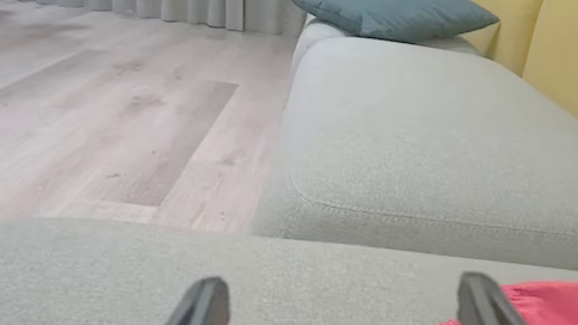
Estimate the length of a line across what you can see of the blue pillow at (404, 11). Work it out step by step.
Real span ~ 56.3 cm
Edges: (303, 11), (489, 11)
Span in pixels = 489 - 303 = 186 px
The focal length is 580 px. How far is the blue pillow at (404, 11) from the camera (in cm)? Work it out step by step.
Distance from the camera = focal length * real span / span in pixels = 580 * 56.3 / 186 = 175.6 cm
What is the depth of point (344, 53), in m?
1.299
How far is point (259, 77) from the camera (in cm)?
256.9
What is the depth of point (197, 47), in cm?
296.2
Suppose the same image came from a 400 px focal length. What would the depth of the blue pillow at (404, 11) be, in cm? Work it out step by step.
Distance from the camera = focal length * real span / span in pixels = 400 * 56.3 / 186 = 121.1 cm
